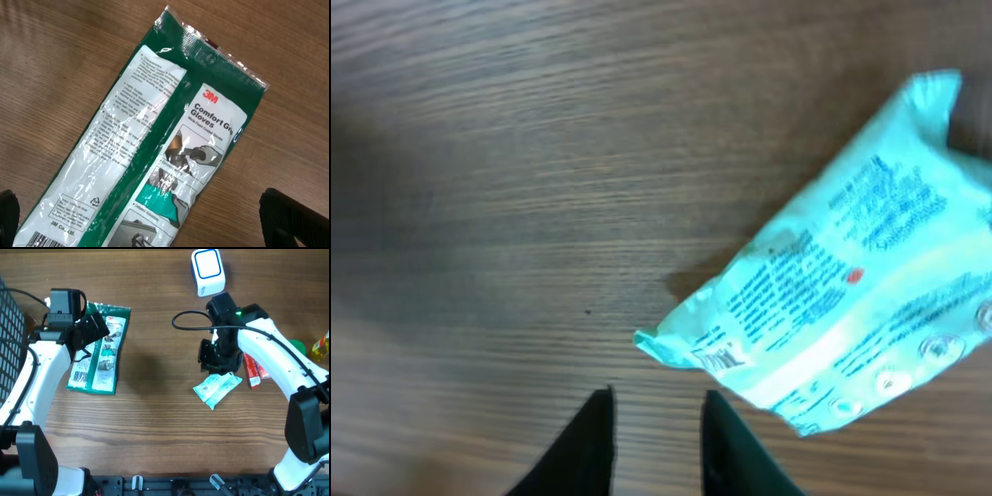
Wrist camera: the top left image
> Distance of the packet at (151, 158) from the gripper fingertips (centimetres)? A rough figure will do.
My estimate: 12 cm.
